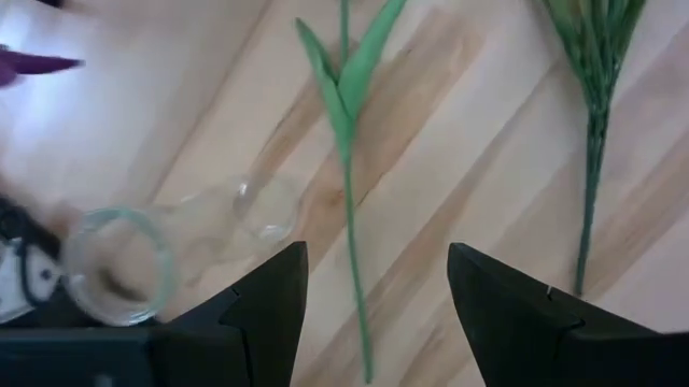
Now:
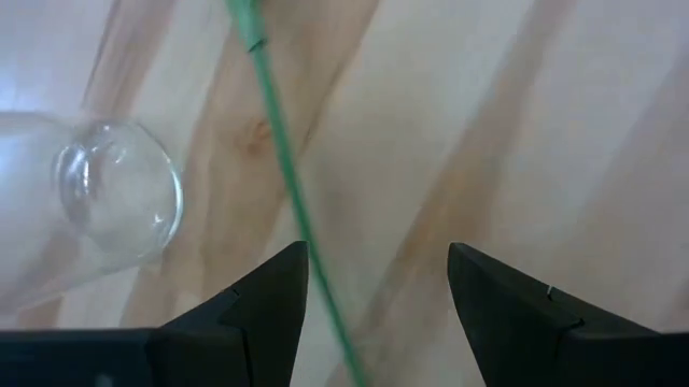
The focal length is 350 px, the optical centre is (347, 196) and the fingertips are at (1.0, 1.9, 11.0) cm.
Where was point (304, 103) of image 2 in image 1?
[363, 185]
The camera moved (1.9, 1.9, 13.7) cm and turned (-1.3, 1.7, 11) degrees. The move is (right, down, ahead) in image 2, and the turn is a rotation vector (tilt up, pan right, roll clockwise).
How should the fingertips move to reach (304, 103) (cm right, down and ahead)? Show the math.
In image 1: (363, 185)
Lens distortion: small
With the camera's turn undone = (363, 185) rotated by (1.3, -1.7, -11) degrees = (350, 175)
Shift in y = 175 − 103 = 72 px
Pixels from centre = 175 − 196 = -21 px
Depth = (focal length × move down − pixels from centre × move ahead) ÷ shift = (350 × 1.9 − (-21) × 13.7) ÷ 72 = (665 − (-287.7)) ÷ 72 = 952.7 ÷ 72 = 13.2 cm
Right of the camera = (x − centre x) × depth ÷ focal length = (304 − 347) × 13.2 ÷ 350 = -1.6 cm
Down from the camera = (y − centre y) × depth ÷ focal length = (103 − 196) × 13.2 ÷ 350 = -3.5 cm
From the fingertips = (right, down, depth) − fingertips = (-1.6, -3.5, 13.2) − (1.0, 1.9, 11.0) = (-2.6, -5.4, 2.2) cm
If I closed now, would that point be between the fingertips? no
